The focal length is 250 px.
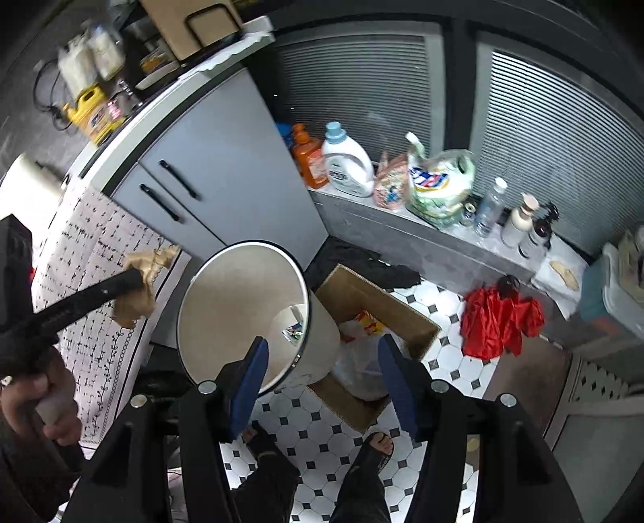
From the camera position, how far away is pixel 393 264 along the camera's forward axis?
3.330 ft

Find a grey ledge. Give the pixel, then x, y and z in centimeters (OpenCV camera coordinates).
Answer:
(362,213), at (13.5, -21.0, 80.3)

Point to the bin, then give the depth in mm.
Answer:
(226,290), 431 mm

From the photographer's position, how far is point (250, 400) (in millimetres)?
84

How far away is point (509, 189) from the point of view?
485mm

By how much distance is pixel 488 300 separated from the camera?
646 mm

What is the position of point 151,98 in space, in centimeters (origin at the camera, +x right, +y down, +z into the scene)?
(-50.4, -52.4, 45.2)

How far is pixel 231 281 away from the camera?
42.7cm

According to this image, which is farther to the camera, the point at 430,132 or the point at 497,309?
the point at 497,309

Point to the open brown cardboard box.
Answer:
[362, 297]

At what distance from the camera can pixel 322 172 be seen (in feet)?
2.520

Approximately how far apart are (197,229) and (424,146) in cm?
61.3

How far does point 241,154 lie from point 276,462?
1.022m

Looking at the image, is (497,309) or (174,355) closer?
(174,355)

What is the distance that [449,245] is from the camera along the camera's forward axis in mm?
677

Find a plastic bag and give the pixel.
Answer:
[362, 362]

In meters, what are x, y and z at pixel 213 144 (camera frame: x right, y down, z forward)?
(-0.241, -0.292, 0.457)

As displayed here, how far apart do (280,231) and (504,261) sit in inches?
27.50

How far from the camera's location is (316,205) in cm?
91.6

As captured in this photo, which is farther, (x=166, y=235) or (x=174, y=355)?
(x=174, y=355)

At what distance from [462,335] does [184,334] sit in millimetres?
914
